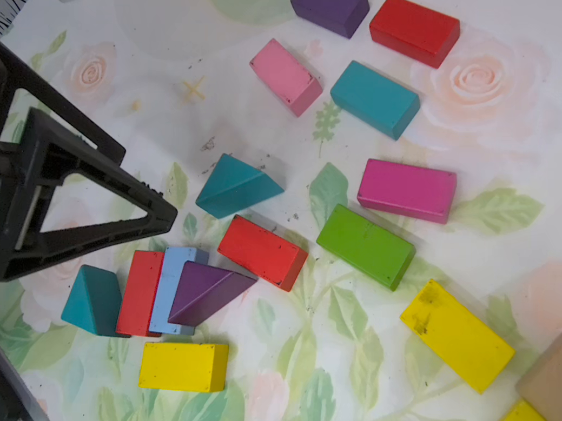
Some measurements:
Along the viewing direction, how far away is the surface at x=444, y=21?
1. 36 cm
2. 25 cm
2.
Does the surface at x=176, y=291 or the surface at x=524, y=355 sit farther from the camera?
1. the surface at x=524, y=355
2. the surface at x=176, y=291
2.
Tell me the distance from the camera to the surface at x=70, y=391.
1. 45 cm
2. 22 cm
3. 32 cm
3.
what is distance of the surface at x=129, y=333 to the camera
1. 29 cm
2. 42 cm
1.
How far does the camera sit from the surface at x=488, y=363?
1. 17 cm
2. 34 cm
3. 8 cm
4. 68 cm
1.
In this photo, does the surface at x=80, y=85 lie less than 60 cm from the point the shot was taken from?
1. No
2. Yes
2.
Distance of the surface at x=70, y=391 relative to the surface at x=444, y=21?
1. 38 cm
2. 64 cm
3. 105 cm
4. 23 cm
1.
